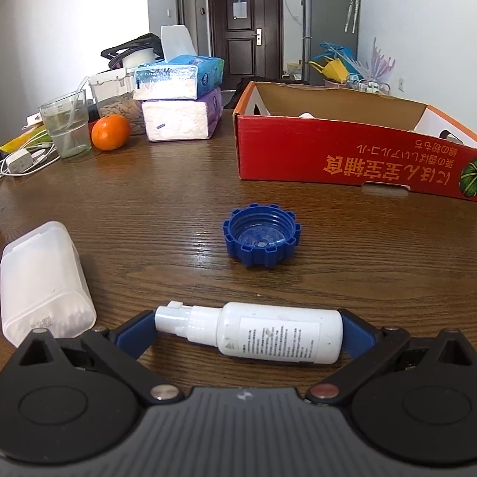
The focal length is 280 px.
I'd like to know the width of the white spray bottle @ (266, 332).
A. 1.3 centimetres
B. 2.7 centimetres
B. 2.7 centimetres

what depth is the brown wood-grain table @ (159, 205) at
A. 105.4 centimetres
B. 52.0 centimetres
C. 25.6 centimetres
C. 25.6 centimetres

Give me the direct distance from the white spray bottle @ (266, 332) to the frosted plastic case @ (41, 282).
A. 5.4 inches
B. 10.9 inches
A. 5.4 inches

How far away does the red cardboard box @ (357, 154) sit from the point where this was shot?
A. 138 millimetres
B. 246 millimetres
B. 246 millimetres

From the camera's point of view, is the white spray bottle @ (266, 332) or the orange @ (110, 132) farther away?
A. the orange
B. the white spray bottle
A. the orange

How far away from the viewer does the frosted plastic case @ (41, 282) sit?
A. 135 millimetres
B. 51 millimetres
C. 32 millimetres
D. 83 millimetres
A. 135 millimetres

